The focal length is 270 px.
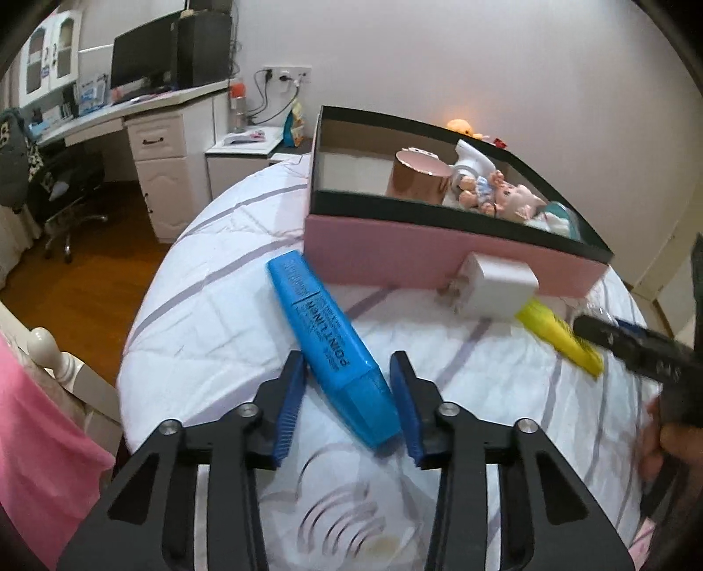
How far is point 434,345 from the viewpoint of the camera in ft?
0.45

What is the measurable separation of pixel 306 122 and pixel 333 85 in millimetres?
241

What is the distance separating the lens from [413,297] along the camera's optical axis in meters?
0.16

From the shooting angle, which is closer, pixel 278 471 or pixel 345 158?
pixel 278 471

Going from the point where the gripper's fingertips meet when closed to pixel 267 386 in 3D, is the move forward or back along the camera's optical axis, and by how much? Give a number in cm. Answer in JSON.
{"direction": "back", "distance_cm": 4.2}

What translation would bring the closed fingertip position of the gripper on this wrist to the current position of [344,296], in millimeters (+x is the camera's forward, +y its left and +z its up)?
(20, 0, 31)

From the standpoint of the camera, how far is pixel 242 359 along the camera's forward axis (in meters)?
0.11

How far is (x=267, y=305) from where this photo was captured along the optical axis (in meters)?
0.14

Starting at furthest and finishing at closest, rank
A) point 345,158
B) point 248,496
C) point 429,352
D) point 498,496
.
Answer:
1. point 345,158
2. point 429,352
3. point 498,496
4. point 248,496

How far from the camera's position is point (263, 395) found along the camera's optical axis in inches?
3.32

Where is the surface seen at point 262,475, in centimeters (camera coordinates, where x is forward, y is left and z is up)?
(8.2, 3.1, -7.1)

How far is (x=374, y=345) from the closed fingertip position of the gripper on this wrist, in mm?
16

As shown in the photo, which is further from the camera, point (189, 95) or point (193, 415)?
point (189, 95)

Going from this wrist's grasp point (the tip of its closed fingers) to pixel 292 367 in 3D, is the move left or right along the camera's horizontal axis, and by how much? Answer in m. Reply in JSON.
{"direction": "left", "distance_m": 0.020}

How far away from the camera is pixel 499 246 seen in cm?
14.2

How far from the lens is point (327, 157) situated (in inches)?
10.99

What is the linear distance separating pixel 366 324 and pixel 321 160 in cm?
20.7

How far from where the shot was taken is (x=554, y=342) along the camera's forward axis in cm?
14.8

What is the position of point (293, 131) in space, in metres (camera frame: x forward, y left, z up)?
(1.054, 0.230, 0.710)

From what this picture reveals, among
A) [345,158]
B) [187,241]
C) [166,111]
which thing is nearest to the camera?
[187,241]

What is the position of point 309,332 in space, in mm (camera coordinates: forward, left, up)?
(113, 15, -18)

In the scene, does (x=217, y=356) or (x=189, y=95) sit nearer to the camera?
(x=217, y=356)

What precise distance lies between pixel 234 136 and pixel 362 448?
1.31 metres

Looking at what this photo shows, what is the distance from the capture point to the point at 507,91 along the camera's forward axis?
2.983ft

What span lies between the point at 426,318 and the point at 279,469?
0.11 metres

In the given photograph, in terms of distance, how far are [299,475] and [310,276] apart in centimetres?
9.0

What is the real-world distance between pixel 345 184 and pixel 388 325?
152mm
